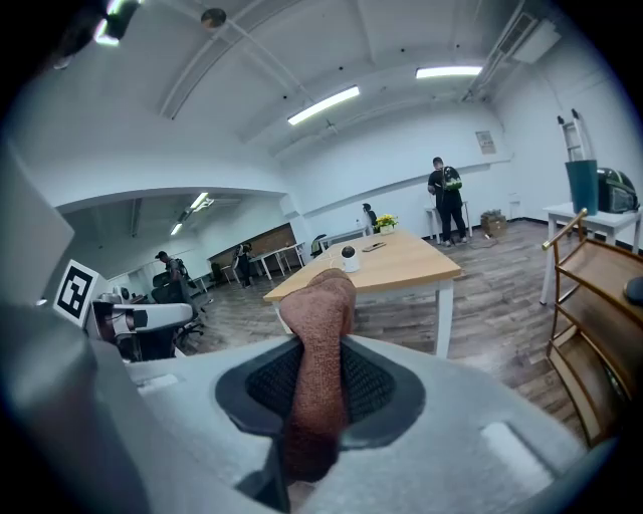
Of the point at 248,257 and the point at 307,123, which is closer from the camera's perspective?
the point at 307,123

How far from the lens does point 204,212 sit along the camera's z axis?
4924 millimetres

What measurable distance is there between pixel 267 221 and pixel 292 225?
904mm

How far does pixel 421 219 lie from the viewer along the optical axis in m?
3.077

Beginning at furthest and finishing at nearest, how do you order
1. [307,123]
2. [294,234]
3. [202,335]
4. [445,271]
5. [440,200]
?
1. [294,234]
2. [307,123]
3. [440,200]
4. [202,335]
5. [445,271]

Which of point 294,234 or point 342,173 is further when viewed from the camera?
point 294,234

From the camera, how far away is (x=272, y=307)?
236.4 cm

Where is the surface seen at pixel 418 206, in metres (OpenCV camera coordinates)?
(2.132, -1.193, 3.012)

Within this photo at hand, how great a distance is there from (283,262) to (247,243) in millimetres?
1392

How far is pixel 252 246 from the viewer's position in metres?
4.829

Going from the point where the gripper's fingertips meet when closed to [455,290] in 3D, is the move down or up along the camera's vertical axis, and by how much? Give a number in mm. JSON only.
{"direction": "down", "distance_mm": 273}

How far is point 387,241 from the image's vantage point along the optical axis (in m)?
1.029

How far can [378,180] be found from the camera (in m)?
3.087

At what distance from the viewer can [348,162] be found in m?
3.167

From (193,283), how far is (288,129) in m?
4.178

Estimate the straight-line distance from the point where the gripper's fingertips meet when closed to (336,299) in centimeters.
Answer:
2.9

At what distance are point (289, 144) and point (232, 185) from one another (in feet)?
6.050

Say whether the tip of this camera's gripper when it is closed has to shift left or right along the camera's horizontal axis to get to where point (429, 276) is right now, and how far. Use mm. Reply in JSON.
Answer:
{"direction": "right", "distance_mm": 329}

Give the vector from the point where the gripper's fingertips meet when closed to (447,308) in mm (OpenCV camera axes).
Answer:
(437, 120, 324)

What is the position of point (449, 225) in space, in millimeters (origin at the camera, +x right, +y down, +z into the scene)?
(2233, -600, 2222)

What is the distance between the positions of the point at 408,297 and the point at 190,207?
17.582 ft

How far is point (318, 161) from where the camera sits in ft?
11.035

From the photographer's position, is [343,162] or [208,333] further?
[343,162]

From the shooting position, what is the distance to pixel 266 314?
216.3 cm

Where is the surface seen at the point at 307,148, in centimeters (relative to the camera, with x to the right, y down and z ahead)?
(-40.2, -280.3, 332.8)

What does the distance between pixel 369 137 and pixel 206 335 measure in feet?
16.364

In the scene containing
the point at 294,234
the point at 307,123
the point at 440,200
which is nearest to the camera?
the point at 440,200
